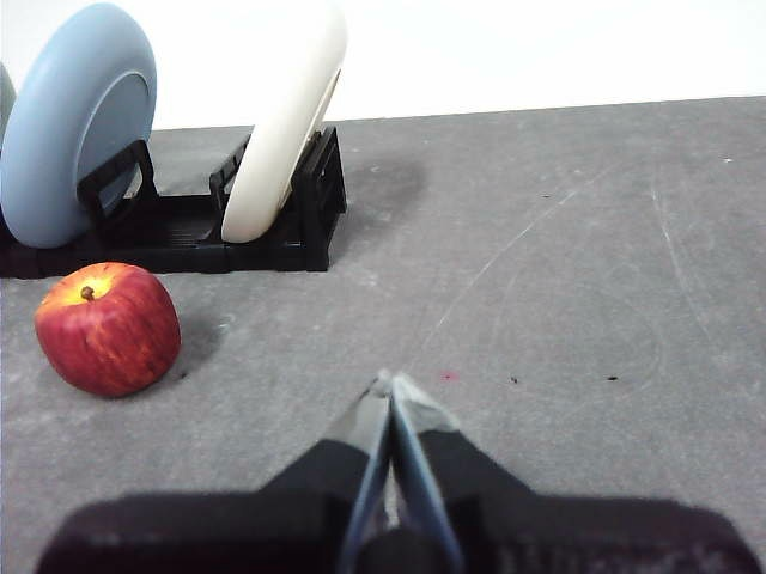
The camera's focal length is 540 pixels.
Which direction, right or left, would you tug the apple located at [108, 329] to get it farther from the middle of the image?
left
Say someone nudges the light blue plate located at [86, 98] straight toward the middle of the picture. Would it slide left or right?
right
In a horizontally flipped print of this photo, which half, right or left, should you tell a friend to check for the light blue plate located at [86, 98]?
right
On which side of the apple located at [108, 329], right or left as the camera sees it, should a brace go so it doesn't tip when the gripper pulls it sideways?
right
